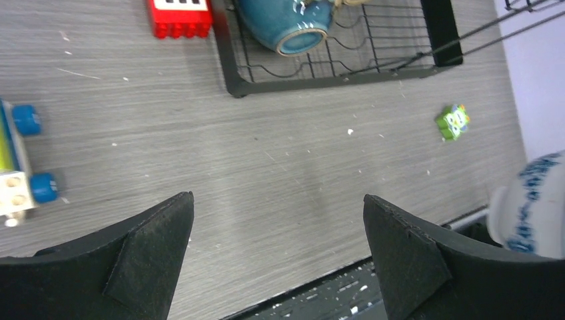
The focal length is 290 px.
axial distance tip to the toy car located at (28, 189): 2.2 in
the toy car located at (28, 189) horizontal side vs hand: Left
